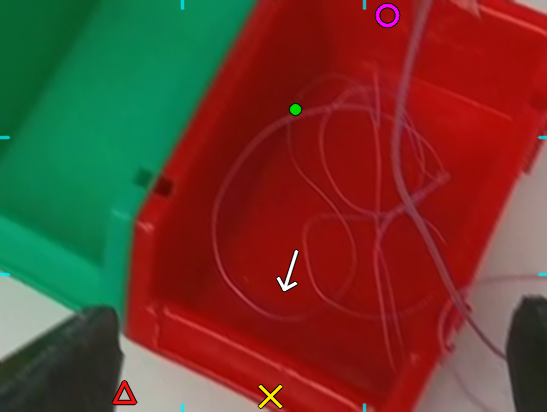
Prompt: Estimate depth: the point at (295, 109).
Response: 14.9 inches

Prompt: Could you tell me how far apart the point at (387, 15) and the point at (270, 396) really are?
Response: 6.4 inches

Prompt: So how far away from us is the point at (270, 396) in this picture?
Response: 12.4 inches

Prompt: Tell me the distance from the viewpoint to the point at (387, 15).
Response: 13.2 inches

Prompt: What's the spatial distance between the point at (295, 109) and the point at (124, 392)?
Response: 5.9 inches

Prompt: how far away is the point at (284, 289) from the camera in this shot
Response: 14.1 inches

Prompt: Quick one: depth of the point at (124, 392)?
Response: 14.2 inches

